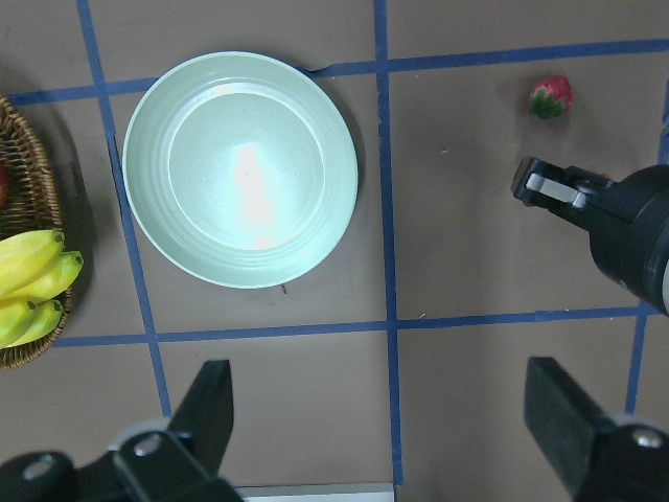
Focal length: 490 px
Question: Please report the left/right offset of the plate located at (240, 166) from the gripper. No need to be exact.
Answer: 4 inches left

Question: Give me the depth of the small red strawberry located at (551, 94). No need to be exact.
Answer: 15 inches

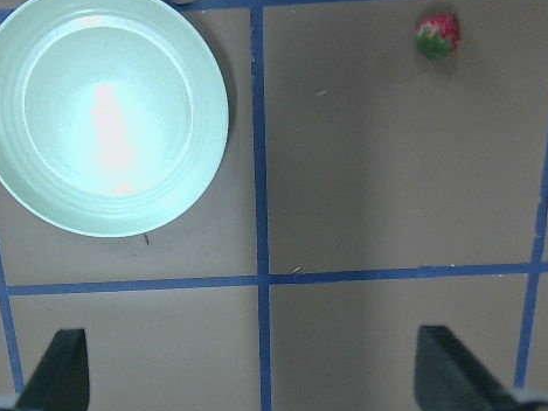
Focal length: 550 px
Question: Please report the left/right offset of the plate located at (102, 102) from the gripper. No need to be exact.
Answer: 4 inches left

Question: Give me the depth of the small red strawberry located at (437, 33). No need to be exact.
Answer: 15 inches

